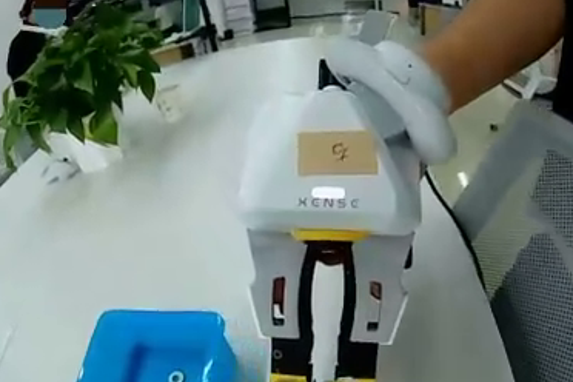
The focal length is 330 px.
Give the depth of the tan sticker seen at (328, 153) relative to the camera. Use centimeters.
Looks like 10.2 cm.

